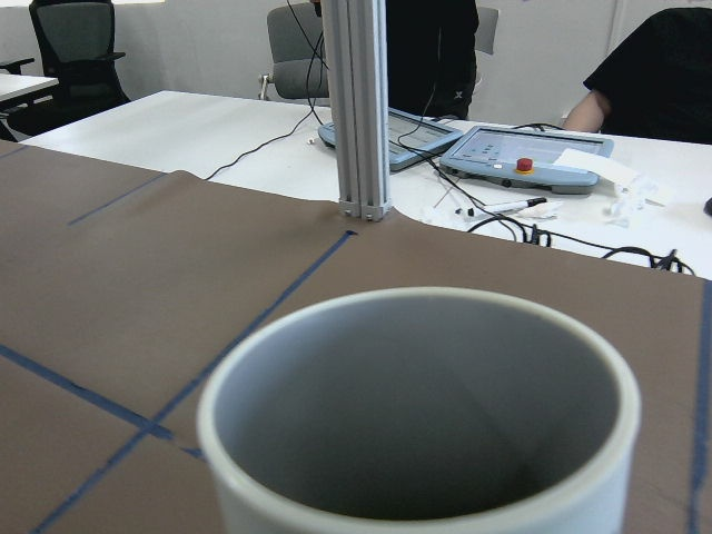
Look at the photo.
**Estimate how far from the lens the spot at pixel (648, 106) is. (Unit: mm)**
1325

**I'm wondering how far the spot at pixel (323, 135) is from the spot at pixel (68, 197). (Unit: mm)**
565

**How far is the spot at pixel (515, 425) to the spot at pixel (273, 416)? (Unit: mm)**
77

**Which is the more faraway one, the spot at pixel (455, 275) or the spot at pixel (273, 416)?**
spot at pixel (455, 275)

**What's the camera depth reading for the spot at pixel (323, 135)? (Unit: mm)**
1196

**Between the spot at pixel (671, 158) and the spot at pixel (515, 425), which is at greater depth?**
spot at pixel (671, 158)

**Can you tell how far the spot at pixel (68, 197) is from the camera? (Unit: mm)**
837

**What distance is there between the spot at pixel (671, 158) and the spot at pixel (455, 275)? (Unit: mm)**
720

